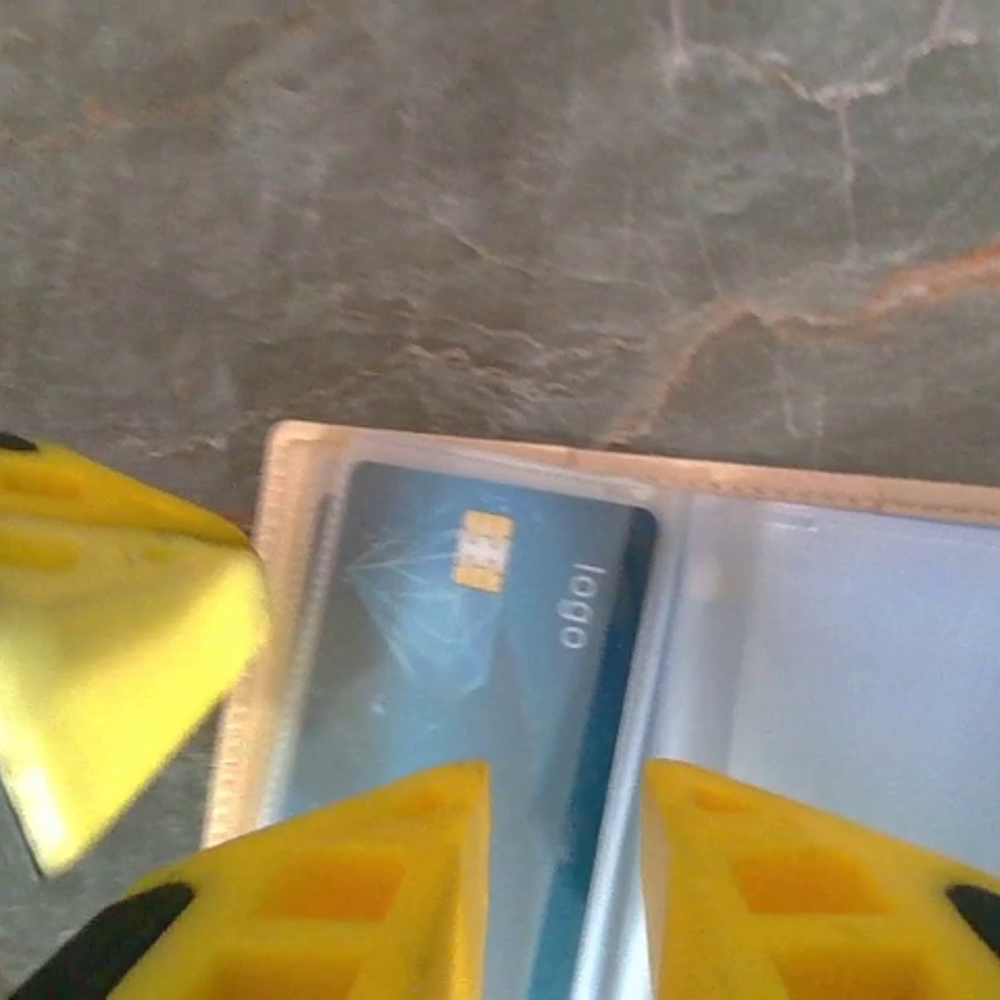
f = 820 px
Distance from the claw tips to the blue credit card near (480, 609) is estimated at 0.033 m.
